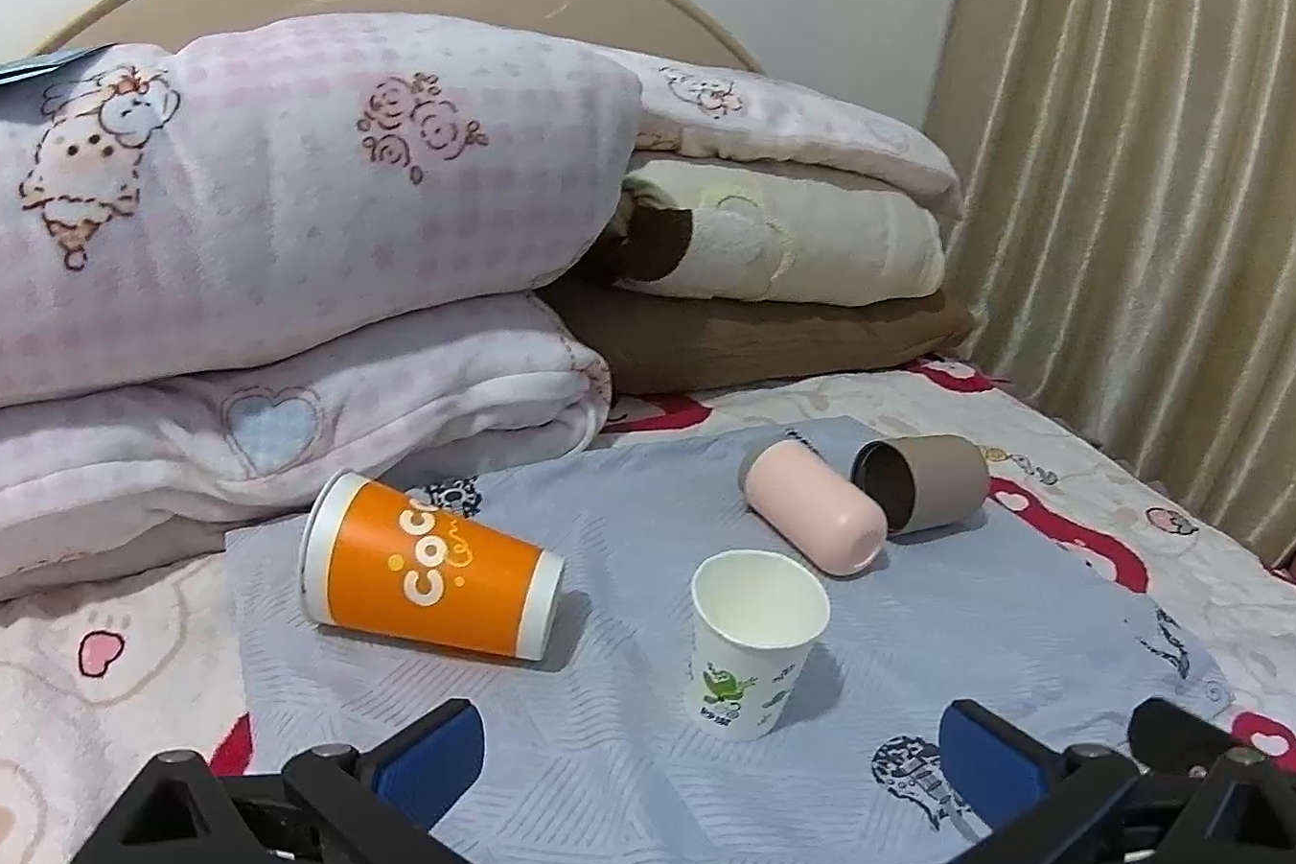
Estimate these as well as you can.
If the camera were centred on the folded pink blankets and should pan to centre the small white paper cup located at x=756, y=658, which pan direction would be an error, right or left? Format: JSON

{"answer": "left"}

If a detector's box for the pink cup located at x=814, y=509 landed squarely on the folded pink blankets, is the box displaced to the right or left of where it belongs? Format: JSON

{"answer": "left"}

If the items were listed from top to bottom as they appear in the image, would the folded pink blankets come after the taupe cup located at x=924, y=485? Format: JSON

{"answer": "no"}

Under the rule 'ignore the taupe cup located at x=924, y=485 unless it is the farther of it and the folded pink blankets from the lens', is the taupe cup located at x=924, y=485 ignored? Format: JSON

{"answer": "no"}

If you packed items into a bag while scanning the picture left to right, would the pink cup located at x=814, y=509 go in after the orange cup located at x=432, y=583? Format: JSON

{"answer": "yes"}

